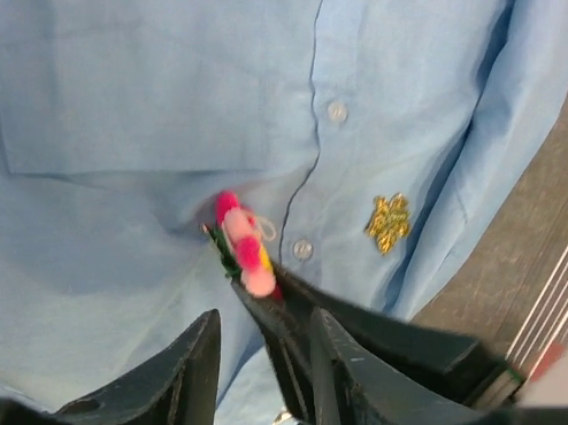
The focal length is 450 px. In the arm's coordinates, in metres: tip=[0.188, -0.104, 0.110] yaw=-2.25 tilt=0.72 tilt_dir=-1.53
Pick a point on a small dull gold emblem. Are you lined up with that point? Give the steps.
Small dull gold emblem: at (389, 222)
Where the gripper would land, going straight down: (162, 236)
Gap right in the image ≈ 0.164 m
Gap up in the image ≈ -0.027 m (as if seen from straight overhead; perspective puts the point's pixel above the landing spot)
Image right, in the arm's axes = (cos(yaw), sin(yaw)) = (cos(-2.25), sin(-2.25)) = (-0.628, -0.778)
Image up, in the arm's axes = (-sin(yaw), cos(yaw)) = (0.778, -0.628)
Move = gap right × image right + gap up × image up = 0.164 × (-0.628, -0.778) + (-0.027) × (0.778, -0.628) = (-0.124, -0.111) m
New position = tip + move = (0.188, -0.104) + (-0.124, -0.111) = (0.064, -0.215) m
Length of the move = √((-0.124)² + (-0.111)²) = 0.166 m
Lined up (within 0.02 m)? 0.166 ≥ 0.02, so no
